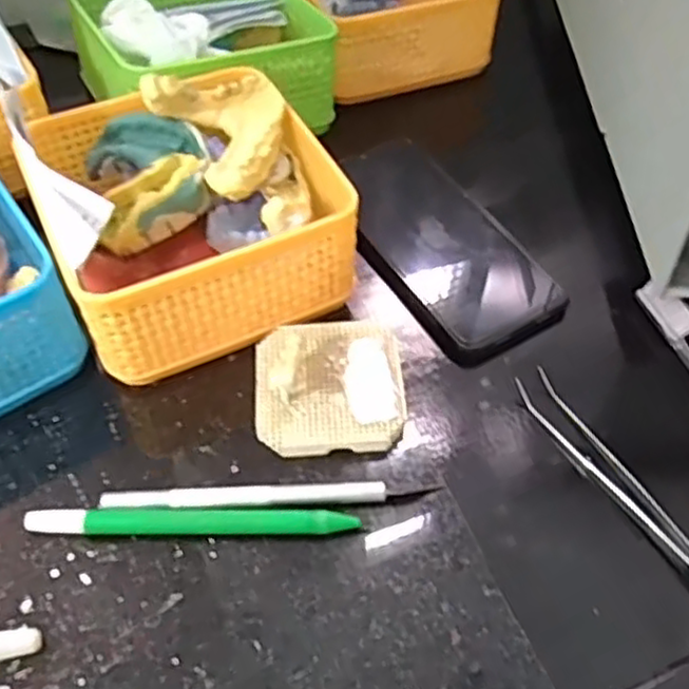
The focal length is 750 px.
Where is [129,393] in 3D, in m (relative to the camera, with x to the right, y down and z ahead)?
(-0.099, 0.022, 0.354)

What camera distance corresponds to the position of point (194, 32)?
40.3cm

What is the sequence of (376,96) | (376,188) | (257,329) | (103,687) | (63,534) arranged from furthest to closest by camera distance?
(376,96) > (376,188) > (257,329) > (63,534) > (103,687)

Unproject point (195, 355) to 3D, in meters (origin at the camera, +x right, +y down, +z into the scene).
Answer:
(-0.069, 0.005, 0.355)

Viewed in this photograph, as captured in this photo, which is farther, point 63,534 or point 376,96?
point 376,96

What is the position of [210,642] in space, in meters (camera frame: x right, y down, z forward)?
(-0.050, 0.111, 0.287)

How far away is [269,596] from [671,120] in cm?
28.6

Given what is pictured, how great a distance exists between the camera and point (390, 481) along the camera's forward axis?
324 mm

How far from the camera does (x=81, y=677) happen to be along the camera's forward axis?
0.919 feet

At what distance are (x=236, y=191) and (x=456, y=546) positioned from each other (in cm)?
18.6

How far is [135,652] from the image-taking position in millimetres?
285

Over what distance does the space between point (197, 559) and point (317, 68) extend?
0.286m

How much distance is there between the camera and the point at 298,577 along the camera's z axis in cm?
30.1

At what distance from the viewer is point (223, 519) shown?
312 mm

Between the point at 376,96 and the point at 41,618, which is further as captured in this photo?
the point at 376,96

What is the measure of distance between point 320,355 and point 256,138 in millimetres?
111

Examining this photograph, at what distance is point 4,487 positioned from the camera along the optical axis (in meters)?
0.326

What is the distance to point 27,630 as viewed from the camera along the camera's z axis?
288 mm

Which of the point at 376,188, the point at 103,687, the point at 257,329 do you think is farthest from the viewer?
the point at 376,188

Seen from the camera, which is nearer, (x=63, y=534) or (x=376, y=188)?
(x=63, y=534)

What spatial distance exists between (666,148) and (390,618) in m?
0.258

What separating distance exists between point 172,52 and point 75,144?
2.77 inches

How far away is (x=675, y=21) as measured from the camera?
35.2 cm
